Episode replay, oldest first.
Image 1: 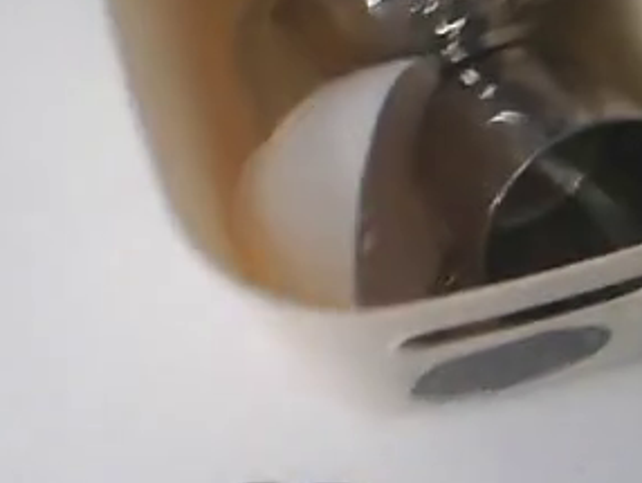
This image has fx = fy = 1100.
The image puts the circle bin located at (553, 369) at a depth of 386 millimetres.
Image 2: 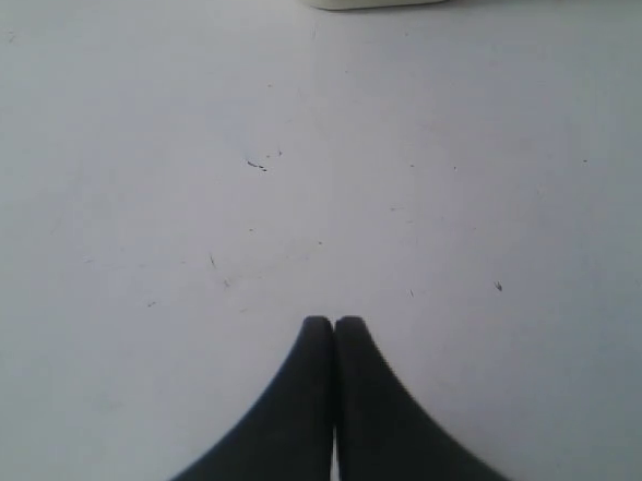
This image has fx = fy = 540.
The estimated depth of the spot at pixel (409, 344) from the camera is 249 millimetres.
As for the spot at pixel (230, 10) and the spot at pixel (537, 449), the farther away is the spot at pixel (230, 10).
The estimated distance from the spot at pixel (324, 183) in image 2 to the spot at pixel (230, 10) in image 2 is 206 millimetres.
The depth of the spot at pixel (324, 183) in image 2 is 309 millimetres.
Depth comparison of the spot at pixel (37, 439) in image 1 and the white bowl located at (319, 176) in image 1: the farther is the spot at pixel (37, 439) in image 1.
